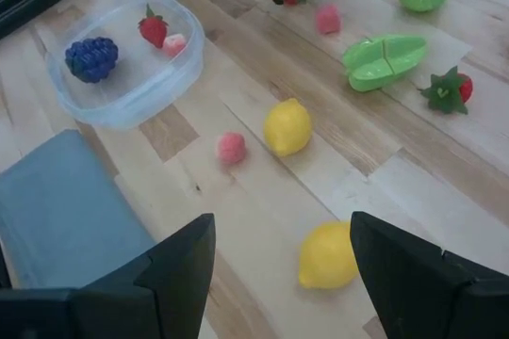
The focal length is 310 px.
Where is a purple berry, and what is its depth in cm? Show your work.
Position in the image: (91, 56)
Edges: (91, 38), (91, 83)
Apparent size = 83 - 38 = 45 px
Actual size ~ 5.2 cm
Depth = focal length * actual size / apparent size = 310 * 5.2 / 45 = 35.8 cm
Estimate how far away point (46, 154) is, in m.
0.328
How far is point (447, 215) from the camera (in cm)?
23.8
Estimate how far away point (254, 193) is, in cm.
28.0
